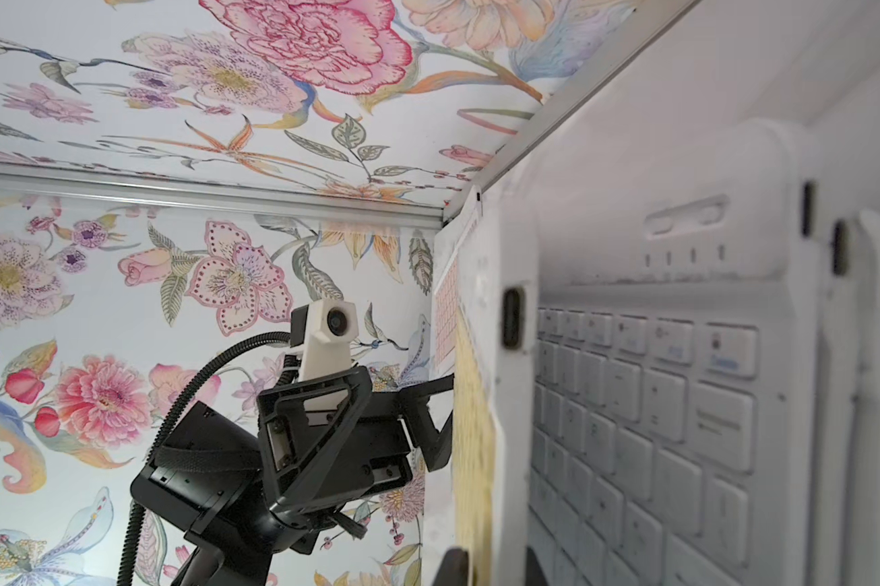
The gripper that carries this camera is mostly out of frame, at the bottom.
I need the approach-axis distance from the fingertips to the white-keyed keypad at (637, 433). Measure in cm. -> Roughly 3.1 cm.
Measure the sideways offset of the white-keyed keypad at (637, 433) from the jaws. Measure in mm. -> 39 mm to the right, approximately.
